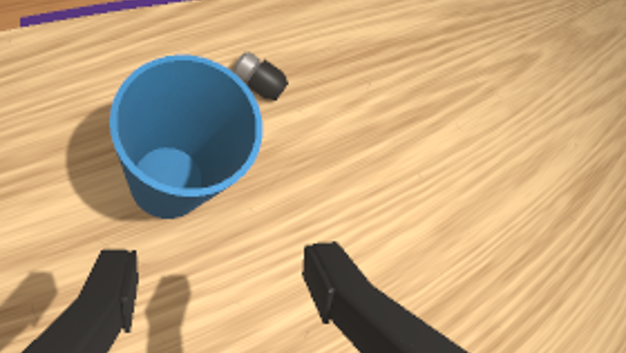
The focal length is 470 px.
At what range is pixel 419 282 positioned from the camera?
0.321m

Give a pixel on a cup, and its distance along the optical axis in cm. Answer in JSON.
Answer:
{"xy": [184, 132], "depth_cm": 26.2}

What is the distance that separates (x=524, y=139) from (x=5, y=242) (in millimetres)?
412

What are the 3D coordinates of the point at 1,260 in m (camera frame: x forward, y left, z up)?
(0.223, 0.171, -0.054)

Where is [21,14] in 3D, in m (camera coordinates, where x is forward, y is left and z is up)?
(0.267, 0.198, 0.111)

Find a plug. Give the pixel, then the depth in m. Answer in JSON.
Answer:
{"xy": [260, 77], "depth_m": 0.299}

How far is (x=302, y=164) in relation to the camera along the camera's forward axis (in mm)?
314

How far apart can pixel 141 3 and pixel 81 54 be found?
61 millimetres

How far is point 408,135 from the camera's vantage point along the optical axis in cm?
35.4

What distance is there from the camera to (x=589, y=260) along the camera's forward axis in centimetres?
39.7

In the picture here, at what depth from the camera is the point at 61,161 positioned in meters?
0.253

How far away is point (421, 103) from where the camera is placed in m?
0.370

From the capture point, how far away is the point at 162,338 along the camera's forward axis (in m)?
0.248

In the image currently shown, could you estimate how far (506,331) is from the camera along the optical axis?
33.8 cm
